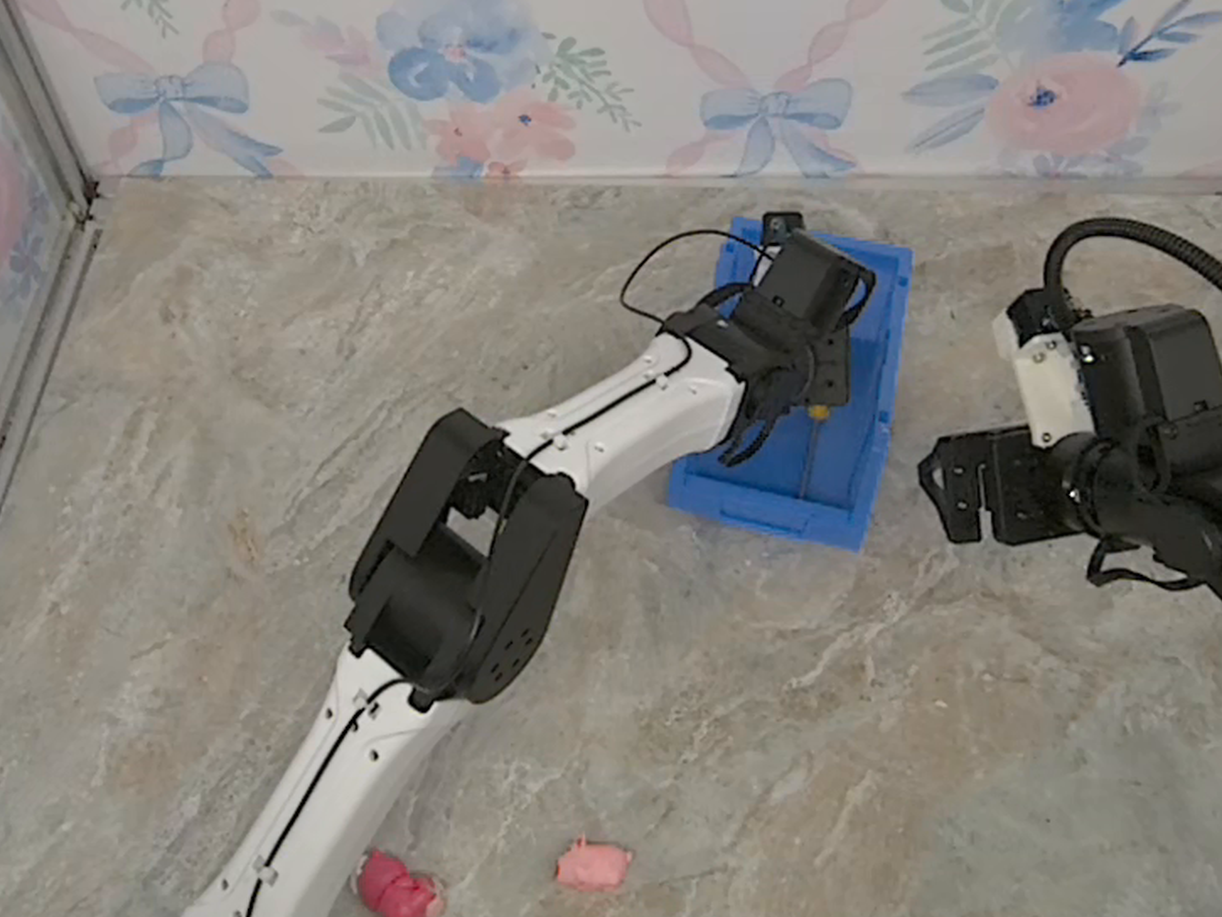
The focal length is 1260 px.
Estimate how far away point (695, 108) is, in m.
1.20
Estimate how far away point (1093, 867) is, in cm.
84.0
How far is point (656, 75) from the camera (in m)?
1.16
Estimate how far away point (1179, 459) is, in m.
0.62
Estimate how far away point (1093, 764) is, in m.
0.88
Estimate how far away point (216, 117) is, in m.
1.20
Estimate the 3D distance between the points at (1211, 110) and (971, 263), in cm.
28.0
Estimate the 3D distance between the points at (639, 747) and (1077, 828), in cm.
30.1
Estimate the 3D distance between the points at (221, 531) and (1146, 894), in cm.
71.0
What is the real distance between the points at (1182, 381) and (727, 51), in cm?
61.6
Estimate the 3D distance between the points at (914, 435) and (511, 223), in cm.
42.3
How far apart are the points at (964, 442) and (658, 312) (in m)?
0.42
